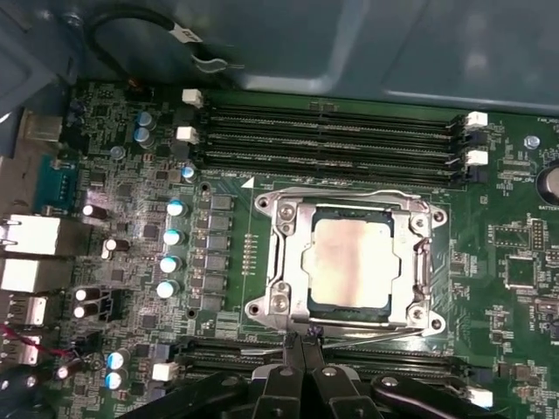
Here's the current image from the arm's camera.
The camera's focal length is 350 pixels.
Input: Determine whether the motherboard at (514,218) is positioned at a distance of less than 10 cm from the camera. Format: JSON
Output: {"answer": false}
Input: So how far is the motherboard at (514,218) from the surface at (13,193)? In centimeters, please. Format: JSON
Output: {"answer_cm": 25.6}
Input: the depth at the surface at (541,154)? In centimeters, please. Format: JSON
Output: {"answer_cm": 19.3}
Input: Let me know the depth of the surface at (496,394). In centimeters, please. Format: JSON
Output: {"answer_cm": 17.5}
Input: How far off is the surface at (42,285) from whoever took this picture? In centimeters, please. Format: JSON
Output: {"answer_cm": 15.8}
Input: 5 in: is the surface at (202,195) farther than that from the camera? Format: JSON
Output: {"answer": true}
